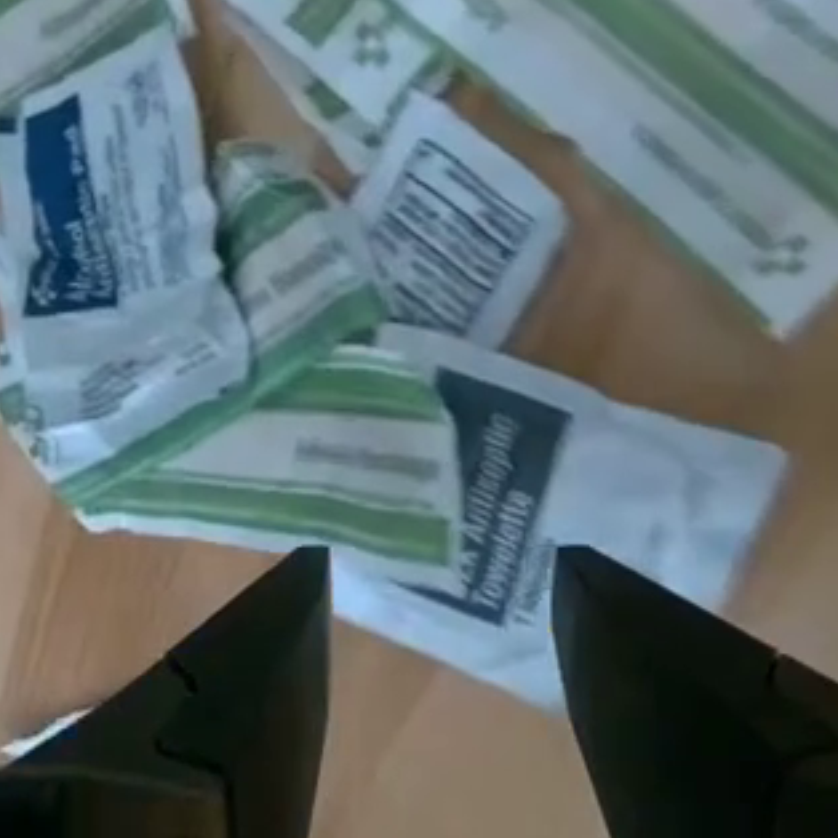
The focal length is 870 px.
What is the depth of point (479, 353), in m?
0.127
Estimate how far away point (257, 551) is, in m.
0.153
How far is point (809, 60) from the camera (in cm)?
10.1
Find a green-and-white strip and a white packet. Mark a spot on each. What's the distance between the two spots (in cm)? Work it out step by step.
Green-and-white strip: pixel (756, 94), depth ≈ 10.4 cm
White packet: pixel (465, 217), depth ≈ 12.3 cm
Offset in the image plane ≈ 3.5 cm
Depth offset = 12.3 - 10.4 = 1.9 cm
Distance = sqrt(offset in the image plane^2 + depth offset^2) = sqrt(3.5^2 + 1.9^2) = 4.0 cm
